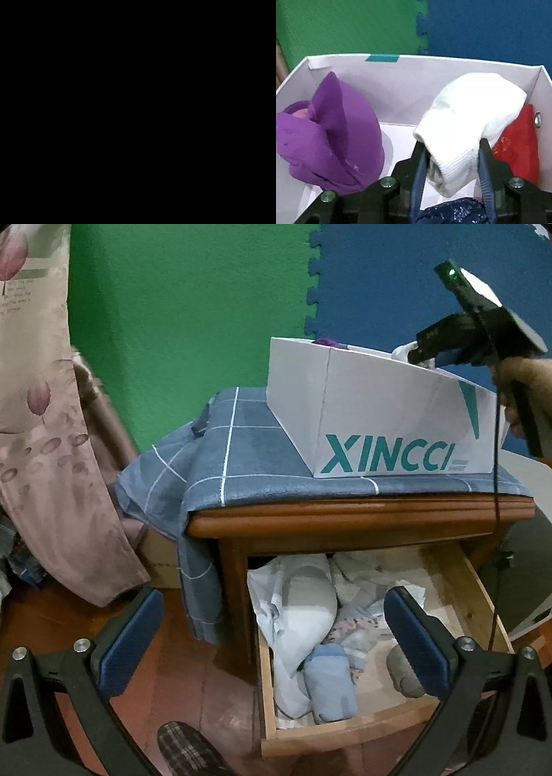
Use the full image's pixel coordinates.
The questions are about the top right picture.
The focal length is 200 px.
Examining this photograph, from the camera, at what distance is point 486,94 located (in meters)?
0.123

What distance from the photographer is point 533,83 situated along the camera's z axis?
7.95 inches

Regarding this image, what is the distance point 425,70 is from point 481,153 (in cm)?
13.0

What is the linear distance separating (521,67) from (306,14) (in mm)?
518

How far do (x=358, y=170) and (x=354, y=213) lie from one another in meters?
0.114

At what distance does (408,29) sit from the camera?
382mm

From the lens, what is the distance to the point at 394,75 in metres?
0.226

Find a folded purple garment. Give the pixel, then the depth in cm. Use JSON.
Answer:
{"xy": [333, 135], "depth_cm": 16.9}

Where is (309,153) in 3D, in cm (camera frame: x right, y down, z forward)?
(-8.4, 3.5, 14.4)

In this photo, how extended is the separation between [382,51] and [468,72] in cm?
28.3

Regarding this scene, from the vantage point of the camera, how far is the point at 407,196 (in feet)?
0.269

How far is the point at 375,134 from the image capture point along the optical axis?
0.724ft

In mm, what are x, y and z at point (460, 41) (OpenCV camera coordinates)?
(86, -132, 356)

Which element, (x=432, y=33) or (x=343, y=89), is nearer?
(x=343, y=89)

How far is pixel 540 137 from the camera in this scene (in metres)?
0.188

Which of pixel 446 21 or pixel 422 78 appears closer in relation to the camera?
pixel 422 78

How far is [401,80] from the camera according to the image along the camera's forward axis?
0.751ft

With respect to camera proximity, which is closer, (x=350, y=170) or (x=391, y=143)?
(x=350, y=170)
